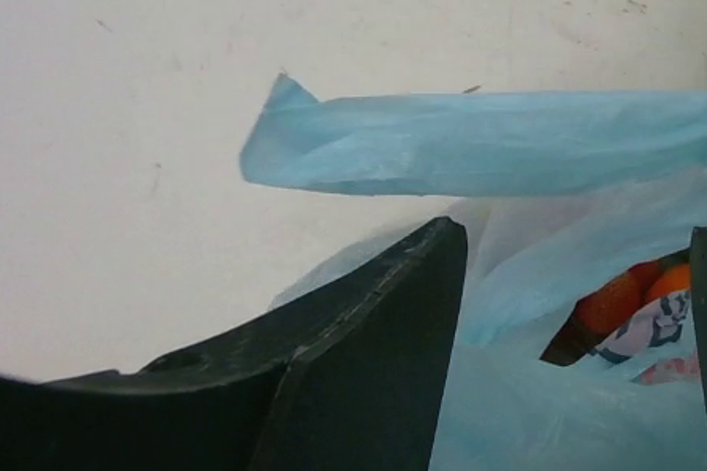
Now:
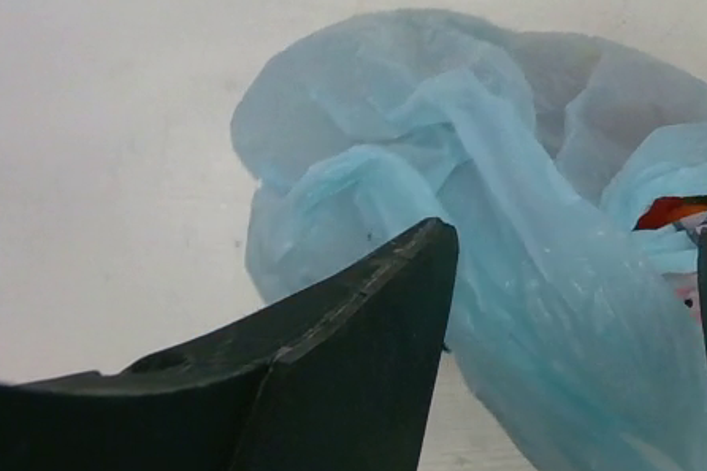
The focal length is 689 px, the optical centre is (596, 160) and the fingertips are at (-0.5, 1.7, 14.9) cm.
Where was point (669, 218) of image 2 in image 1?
[583, 348]
